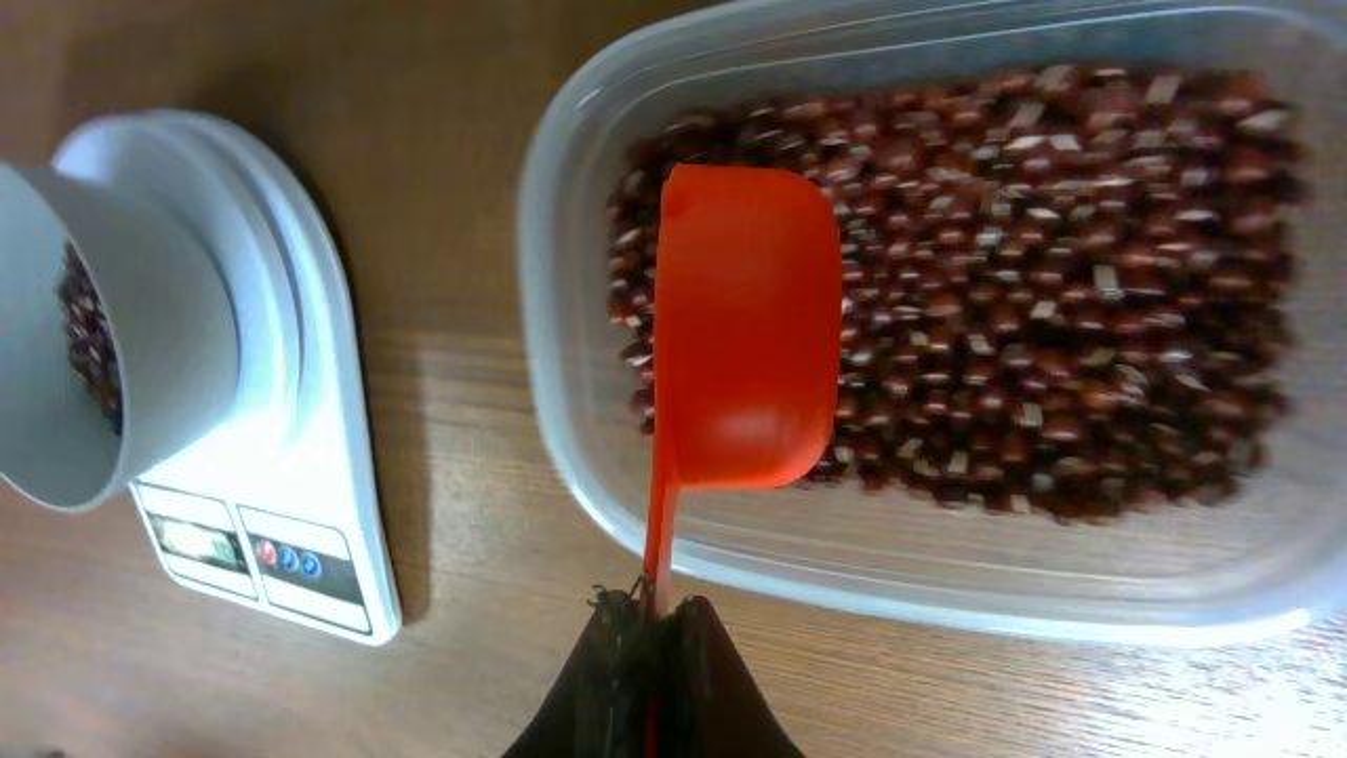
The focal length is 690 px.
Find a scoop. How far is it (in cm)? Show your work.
Location: (750, 251)
Edges: (657, 388), (834, 395)
Size in pixels = sqrt((834 - 657)^2 + (395 - 388)^2) = 177 px
Physical size ≈ 2.4 cm
Depth = focal length * physical size / size in pixels = 690 * 2.4 / 177 = 9.4 cm
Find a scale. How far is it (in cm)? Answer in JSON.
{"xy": [259, 504], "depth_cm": 29.6}
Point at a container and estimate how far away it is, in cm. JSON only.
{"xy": [1194, 575], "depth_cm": 12.1}
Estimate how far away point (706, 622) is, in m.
0.08
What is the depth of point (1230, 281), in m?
0.13
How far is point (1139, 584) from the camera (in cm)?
12.4
